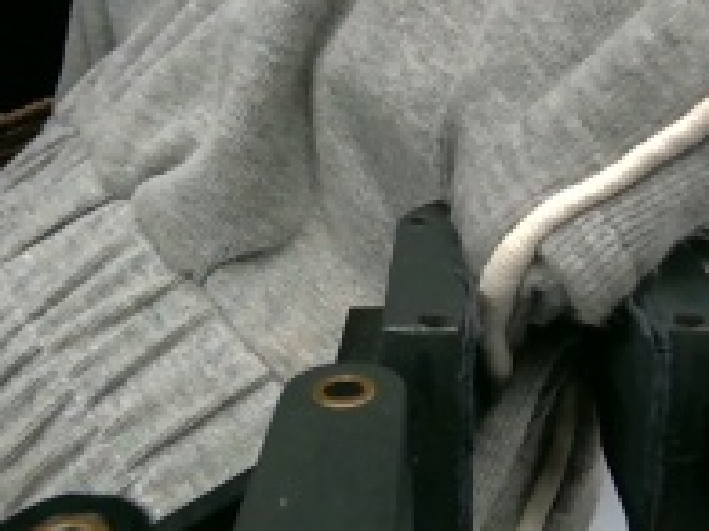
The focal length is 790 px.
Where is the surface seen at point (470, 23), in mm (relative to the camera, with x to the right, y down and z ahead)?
(15, -30, 96)

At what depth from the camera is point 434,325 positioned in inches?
2.94

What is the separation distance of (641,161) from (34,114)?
0.384 meters

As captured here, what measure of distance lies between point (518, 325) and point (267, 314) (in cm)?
5.6

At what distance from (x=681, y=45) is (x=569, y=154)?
0.016 meters

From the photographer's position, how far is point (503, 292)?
0.272 ft

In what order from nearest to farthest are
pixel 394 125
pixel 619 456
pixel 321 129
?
pixel 619 456
pixel 394 125
pixel 321 129

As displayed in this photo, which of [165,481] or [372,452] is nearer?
[372,452]

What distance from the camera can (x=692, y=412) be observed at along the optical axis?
7.1cm

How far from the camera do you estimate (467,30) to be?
0.096 m

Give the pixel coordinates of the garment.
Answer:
(510,52)

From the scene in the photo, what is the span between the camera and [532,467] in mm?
92

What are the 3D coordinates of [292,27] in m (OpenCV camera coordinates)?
(-0.010, -0.039, 0.130)

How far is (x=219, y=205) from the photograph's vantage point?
139 millimetres

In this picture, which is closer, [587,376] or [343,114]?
[587,376]

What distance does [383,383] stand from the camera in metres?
0.069

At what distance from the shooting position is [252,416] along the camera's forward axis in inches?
4.77

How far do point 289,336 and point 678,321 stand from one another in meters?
0.069
